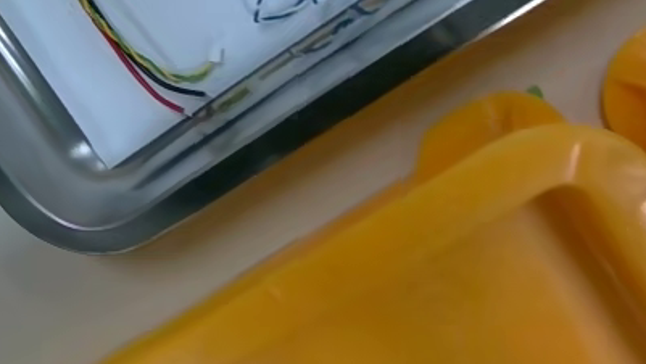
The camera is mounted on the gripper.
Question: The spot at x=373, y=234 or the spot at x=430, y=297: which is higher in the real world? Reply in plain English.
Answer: The spot at x=373, y=234 is higher.

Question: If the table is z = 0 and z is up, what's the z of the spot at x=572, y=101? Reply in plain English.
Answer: Its height is 0 mm.

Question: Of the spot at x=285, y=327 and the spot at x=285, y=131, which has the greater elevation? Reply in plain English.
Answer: It's the spot at x=285, y=327.

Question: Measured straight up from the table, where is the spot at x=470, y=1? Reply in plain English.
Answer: It's 31 mm up.

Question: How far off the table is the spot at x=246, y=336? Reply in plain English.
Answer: It's 66 mm up.

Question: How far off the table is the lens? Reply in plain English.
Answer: The camera is at 208 mm.

